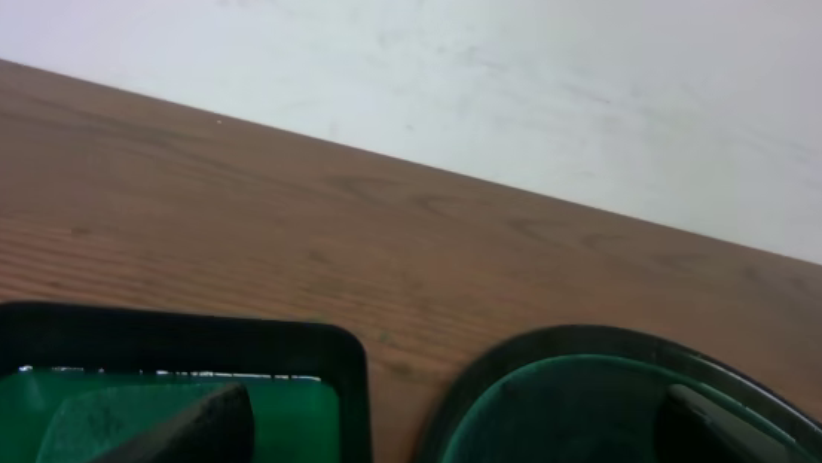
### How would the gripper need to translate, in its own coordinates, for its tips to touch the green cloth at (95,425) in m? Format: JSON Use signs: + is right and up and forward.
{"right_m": -0.153, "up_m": -0.090, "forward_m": 0.078}

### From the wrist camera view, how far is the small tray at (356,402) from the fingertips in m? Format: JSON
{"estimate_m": 0.182}

